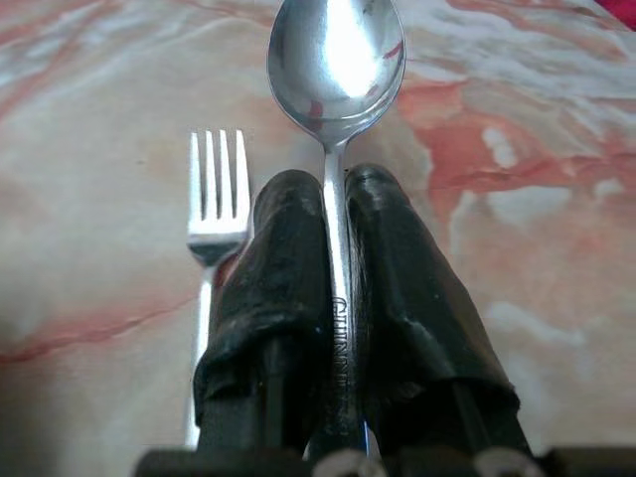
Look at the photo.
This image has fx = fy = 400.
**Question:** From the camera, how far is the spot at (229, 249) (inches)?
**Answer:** 5.8 in

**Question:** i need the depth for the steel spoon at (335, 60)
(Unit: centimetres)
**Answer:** 11.4 cm

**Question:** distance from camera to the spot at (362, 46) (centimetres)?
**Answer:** 11.4 cm

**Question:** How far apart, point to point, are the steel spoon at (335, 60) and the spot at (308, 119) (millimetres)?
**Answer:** 18 mm

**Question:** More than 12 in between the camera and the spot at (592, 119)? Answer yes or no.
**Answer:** No

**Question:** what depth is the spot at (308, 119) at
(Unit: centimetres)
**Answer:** 11.6 cm

